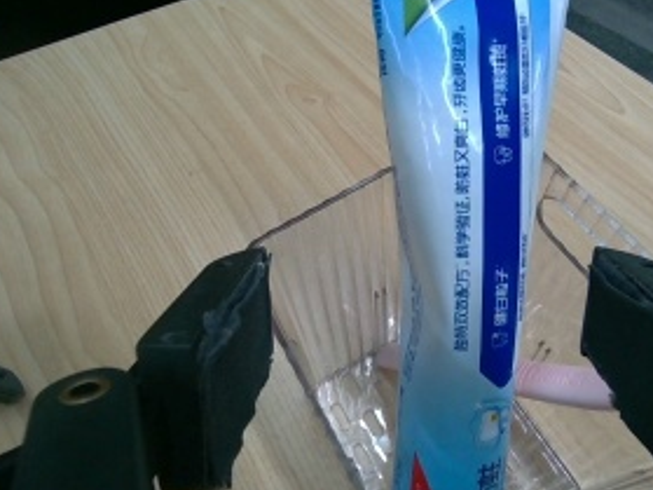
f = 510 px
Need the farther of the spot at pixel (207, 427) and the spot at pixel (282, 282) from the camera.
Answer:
spot at pixel (282, 282)
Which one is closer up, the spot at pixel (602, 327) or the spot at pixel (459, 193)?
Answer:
spot at pixel (602, 327)
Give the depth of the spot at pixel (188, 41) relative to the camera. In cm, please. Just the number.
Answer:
39.1
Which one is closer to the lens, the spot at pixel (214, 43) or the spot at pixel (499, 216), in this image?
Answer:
spot at pixel (499, 216)
